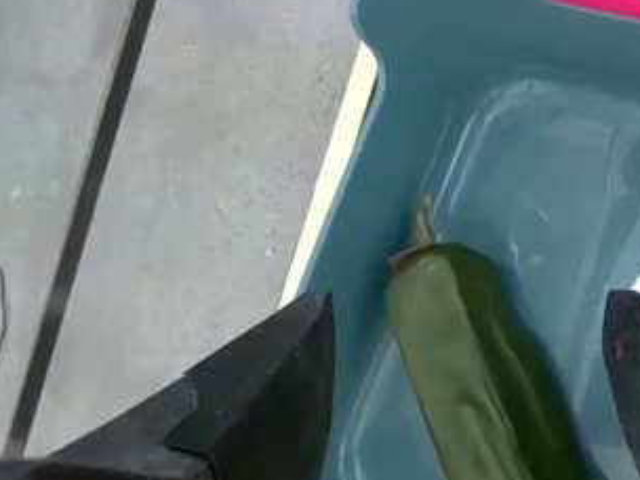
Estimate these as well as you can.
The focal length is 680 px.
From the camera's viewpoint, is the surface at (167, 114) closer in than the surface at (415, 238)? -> No.
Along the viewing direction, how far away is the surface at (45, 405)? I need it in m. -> 1.67 m.
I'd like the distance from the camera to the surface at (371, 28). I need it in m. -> 0.21 m.
